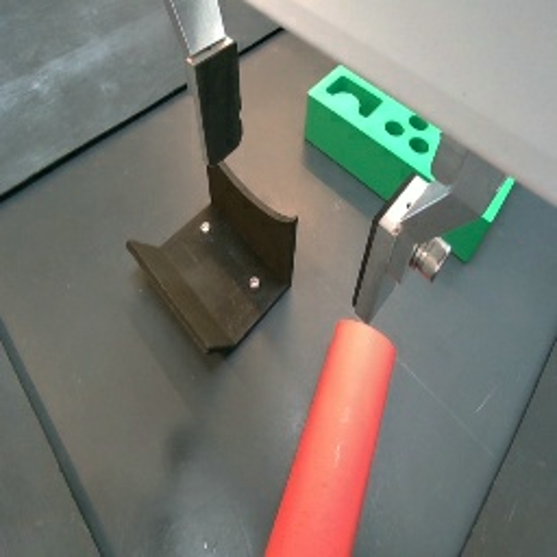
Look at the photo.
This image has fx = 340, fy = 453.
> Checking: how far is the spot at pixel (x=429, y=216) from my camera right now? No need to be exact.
0.10 meters.
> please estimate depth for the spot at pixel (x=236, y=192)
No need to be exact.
0.33 meters.
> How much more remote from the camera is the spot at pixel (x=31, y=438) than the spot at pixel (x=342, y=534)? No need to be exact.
0.04 meters.
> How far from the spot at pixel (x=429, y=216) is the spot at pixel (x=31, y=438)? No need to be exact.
0.30 meters.
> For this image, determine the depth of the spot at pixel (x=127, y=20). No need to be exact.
0.45 meters.
